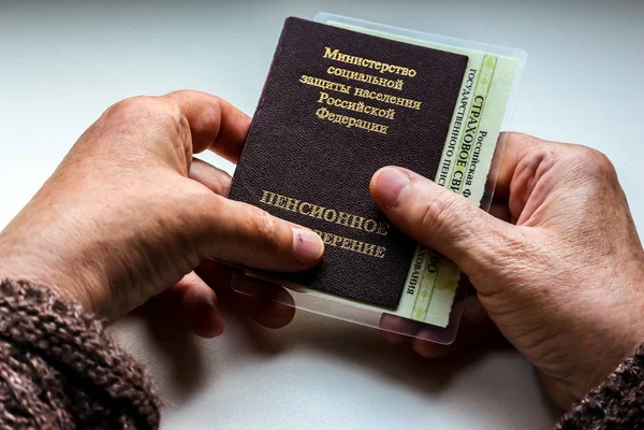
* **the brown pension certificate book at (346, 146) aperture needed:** 0.07 m
